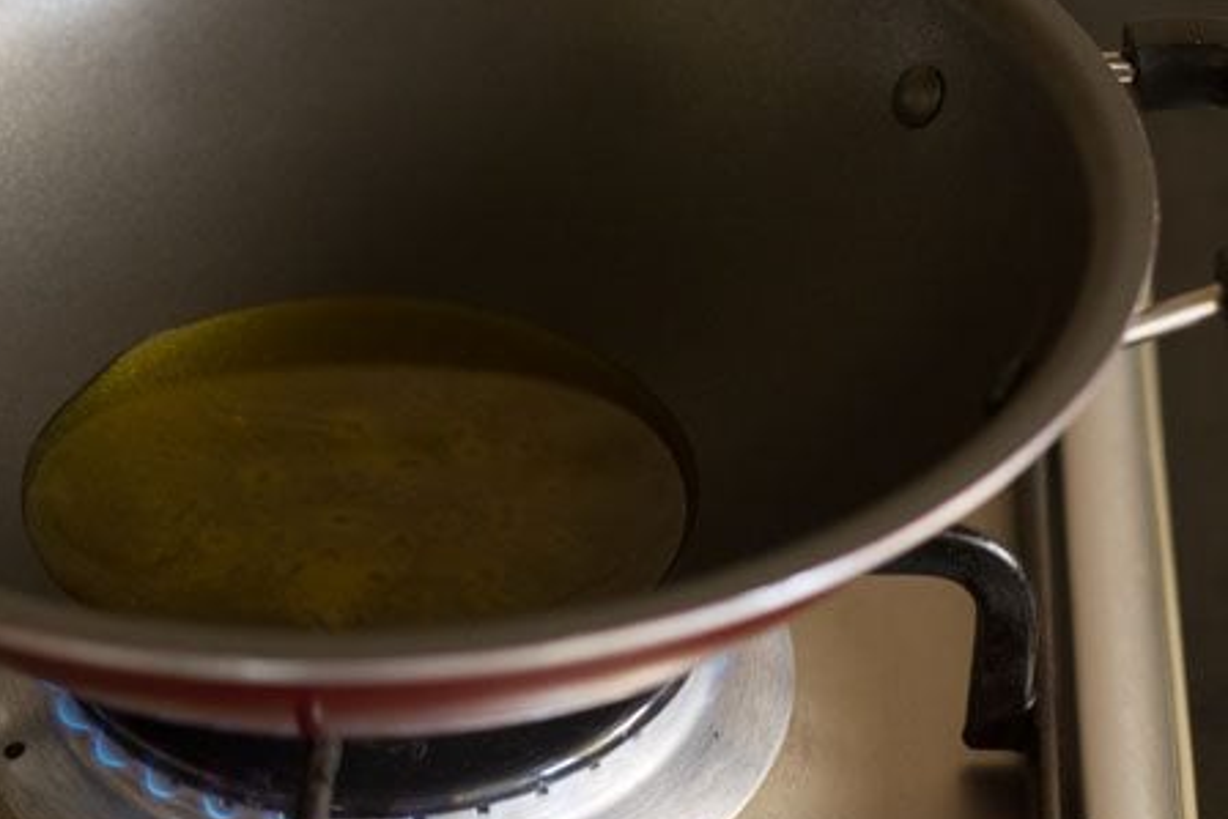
The distance from the camera to the spot at pixel 6,508 is 67.2 cm.
From the spot at pixel 291,450 to the burner cap at 387,762 it is 9.3 cm.
The camera sees the burner cap at a depth of 61.8 cm.
Between the spot at pixel 598,768 and the spot at pixel 418,316, the distance is 12.5 cm.
The camera sees the spot at pixel 418,316 at a depth of 71.7 cm.
